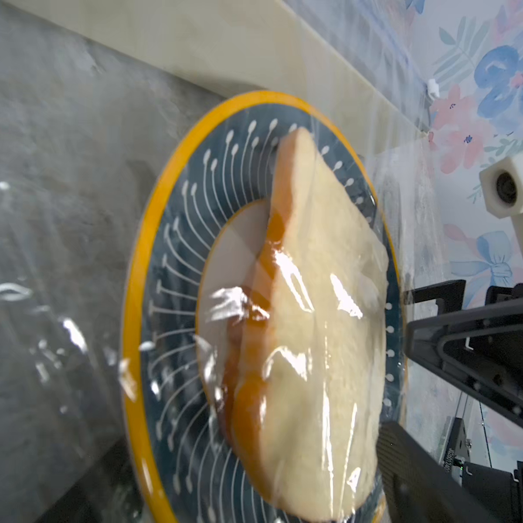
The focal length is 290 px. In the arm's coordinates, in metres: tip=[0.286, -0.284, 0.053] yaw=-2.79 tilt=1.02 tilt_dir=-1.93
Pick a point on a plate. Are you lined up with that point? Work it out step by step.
Plate: pixel (205, 208)
Going straight down, the gripper lands at: (268, 431)
Gap right in the image ≈ -0.020 m
Gap up in the image ≈ 0.071 m
Image right, in the arm's axes = (cos(yaw), sin(yaw)) = (cos(-2.79), sin(-2.79)) = (-0.939, -0.344)
Image up, in the arm's axes = (-sin(yaw), cos(yaw)) = (0.344, -0.939)
Move = gap right × image right + gap up × image up = -0.020 × (-0.939, -0.344) + 0.071 × (0.344, -0.939) = (0.043, -0.060) m
Goal = tip + move = (0.286, -0.284) + (0.043, -0.060) = (0.329, -0.344) m
Distance to move = √(0.043² + (-0.060)²) = 0.074 m
Lined up (within 0.02 m)? 0.074 ≥ 0.02, so no
